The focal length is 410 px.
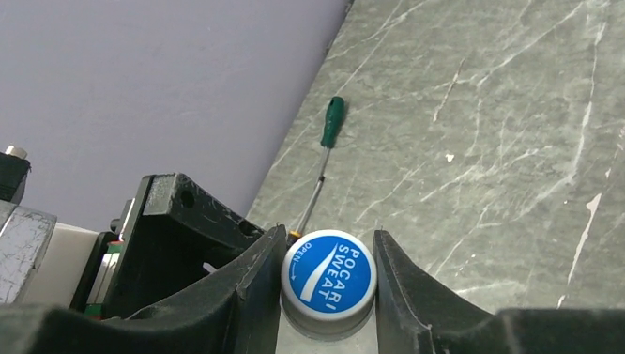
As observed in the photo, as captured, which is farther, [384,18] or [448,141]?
[384,18]

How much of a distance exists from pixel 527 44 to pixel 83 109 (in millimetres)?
592

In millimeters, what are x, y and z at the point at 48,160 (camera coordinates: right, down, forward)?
(-334, -21, 542)

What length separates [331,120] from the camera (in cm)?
66.4

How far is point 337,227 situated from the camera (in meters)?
0.599

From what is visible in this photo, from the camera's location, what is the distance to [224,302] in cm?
8.0

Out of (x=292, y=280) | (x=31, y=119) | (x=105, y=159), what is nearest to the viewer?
(x=292, y=280)

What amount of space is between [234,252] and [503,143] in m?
0.416

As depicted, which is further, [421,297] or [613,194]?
[613,194]

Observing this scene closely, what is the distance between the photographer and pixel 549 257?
0.408 meters

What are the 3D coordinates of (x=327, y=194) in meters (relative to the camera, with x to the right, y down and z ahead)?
(0.025, 0.028, 0.634)

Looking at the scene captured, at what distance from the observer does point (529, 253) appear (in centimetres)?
42.2

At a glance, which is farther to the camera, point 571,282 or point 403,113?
point 403,113

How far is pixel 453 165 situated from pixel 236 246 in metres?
0.403

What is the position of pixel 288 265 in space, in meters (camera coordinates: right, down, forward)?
(-0.007, 0.027, 0.125)

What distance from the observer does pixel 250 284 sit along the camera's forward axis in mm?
94

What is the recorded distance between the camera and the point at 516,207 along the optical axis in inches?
17.70

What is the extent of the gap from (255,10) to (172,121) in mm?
231

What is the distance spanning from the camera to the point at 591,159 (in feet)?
1.374

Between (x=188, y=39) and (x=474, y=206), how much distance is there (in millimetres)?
473

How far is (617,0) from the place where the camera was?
46.7 cm

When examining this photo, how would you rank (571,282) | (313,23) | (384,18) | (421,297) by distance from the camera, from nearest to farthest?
(421,297) < (571,282) < (384,18) < (313,23)

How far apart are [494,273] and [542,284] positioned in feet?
0.167
